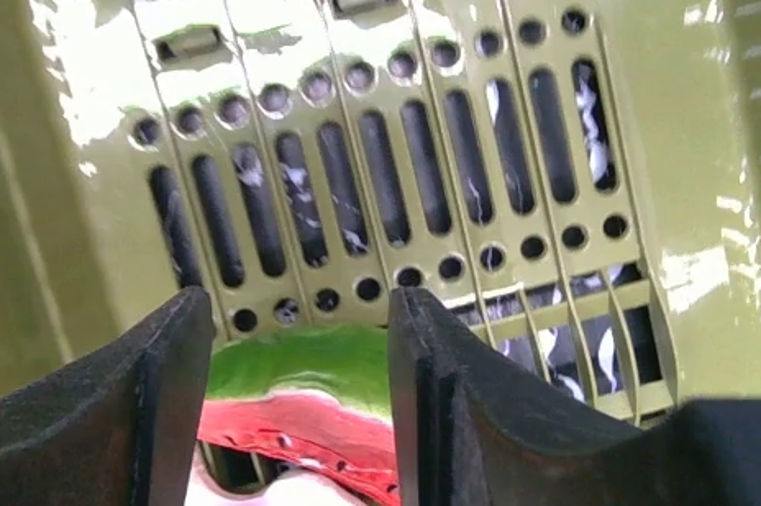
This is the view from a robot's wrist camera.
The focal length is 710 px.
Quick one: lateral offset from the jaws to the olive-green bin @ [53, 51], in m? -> 0.09 left
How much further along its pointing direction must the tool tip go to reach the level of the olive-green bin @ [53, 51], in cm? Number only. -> 12
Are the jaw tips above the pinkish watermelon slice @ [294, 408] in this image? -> yes
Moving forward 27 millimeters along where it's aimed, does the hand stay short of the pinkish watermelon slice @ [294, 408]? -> no
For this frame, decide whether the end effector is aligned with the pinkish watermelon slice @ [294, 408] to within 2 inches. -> no
